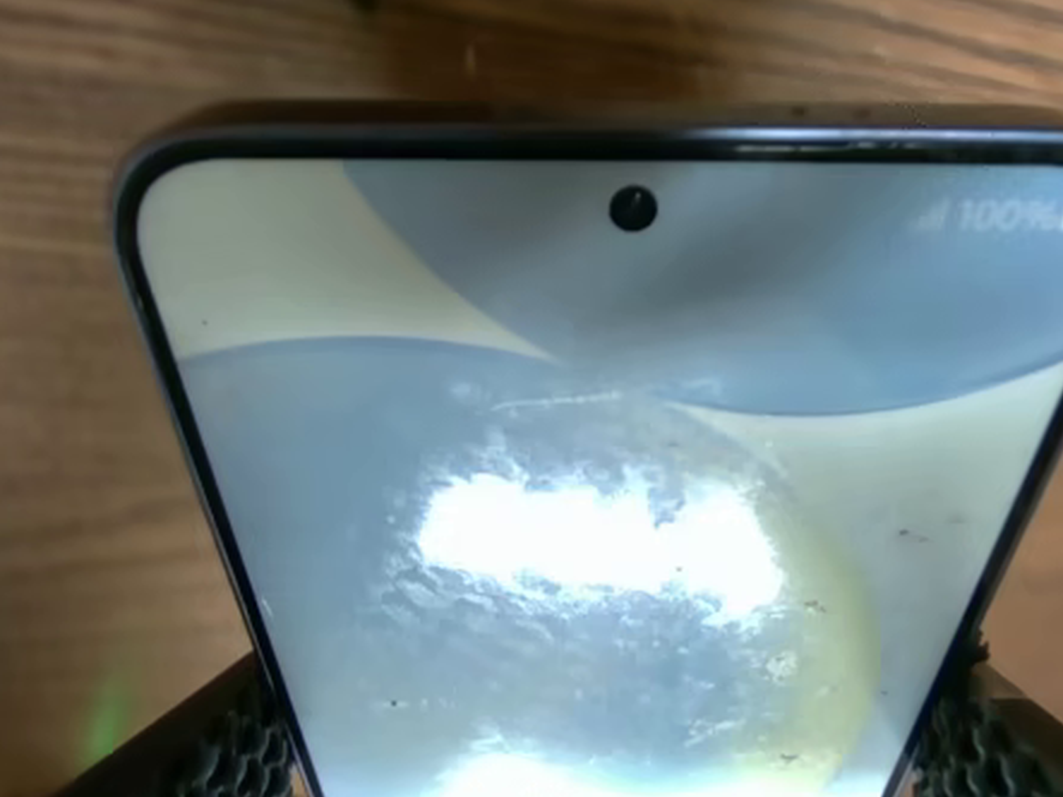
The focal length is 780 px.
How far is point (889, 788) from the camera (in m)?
0.097
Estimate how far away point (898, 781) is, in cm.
9.6
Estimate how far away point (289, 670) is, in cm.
8.7
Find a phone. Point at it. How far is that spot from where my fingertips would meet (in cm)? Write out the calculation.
Where the fingertips would meet: at (568, 695), depth ~ 9.5 cm
Phone: at (625, 373), depth ~ 6.5 cm
Forward = object depth - fingertip depth = 6.5 - 9.5 = -3.0 cm
Right of the fingertips ~ 0.5 cm
Down from the fingertips ~ -3.7 cm
Distance = sqrt(forward**2 + right**2 + down**2) = sqrt((-3.0)**2 + 0.5**2 + (-3.7)**2) = 4.8 cm
